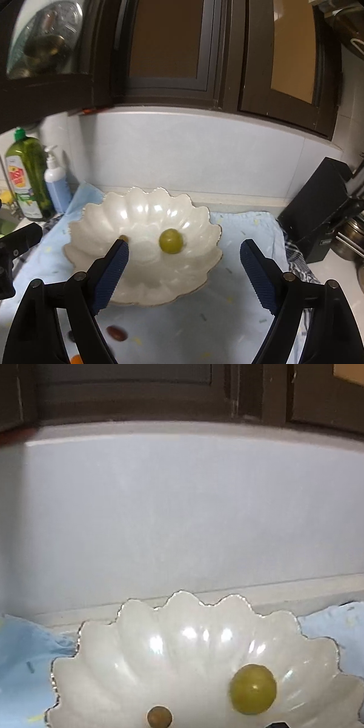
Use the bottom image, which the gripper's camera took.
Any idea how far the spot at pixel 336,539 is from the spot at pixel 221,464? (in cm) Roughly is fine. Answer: about 22cm
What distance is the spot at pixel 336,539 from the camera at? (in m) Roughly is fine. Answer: about 0.50m
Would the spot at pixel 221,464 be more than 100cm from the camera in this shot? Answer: no
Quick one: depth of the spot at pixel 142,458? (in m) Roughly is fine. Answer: about 0.36m
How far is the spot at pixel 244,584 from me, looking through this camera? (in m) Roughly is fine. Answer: about 0.47m
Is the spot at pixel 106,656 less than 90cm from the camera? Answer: yes
